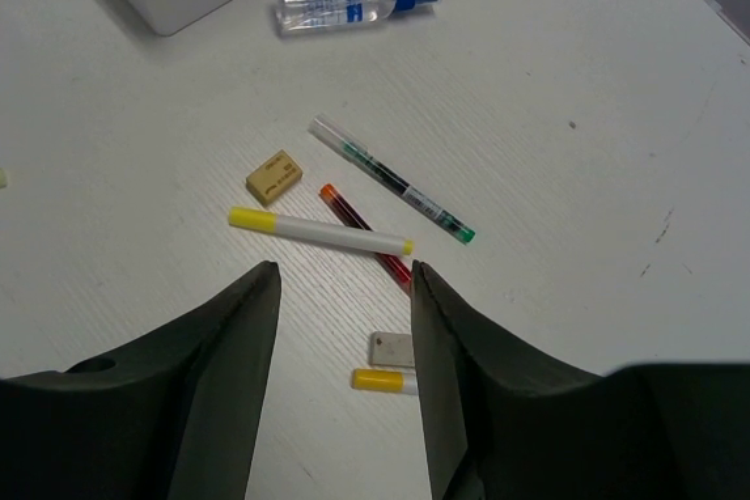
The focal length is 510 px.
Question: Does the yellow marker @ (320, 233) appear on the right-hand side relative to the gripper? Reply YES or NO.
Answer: NO

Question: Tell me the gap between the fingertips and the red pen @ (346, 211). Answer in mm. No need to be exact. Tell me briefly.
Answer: 207 mm.

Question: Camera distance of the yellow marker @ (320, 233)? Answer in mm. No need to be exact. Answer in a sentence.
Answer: That's 346 mm.

